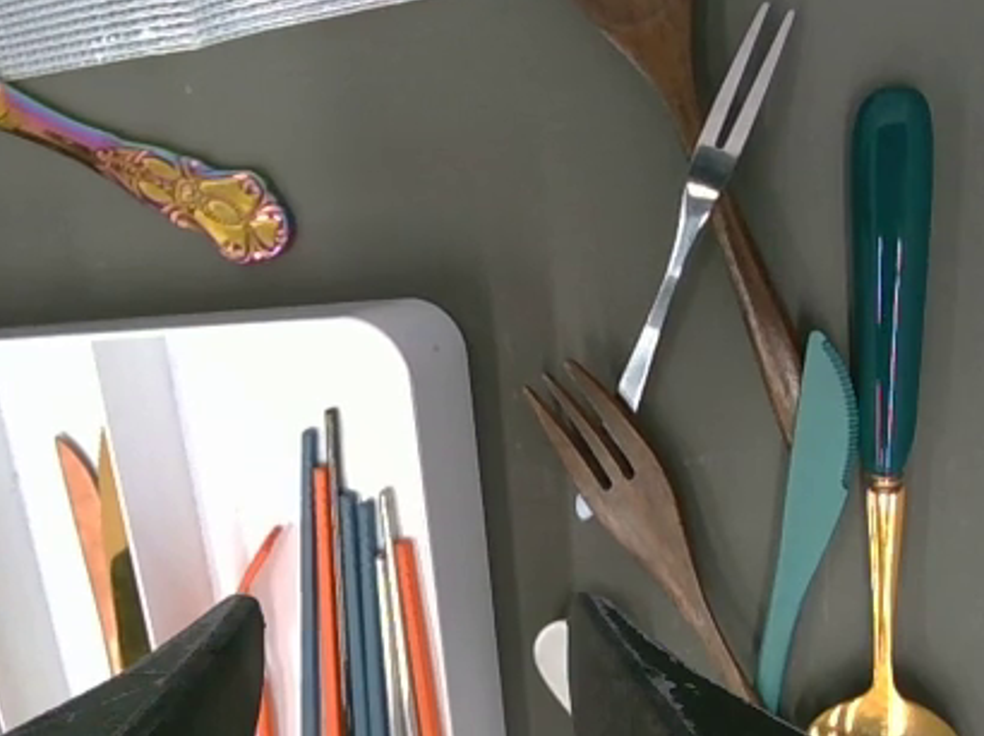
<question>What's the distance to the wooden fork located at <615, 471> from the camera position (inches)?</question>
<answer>9.5 in.</answer>
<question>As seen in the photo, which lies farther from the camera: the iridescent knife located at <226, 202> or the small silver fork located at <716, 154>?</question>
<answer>The iridescent knife.</answer>
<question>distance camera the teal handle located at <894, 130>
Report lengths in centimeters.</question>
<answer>19.4 cm.</answer>
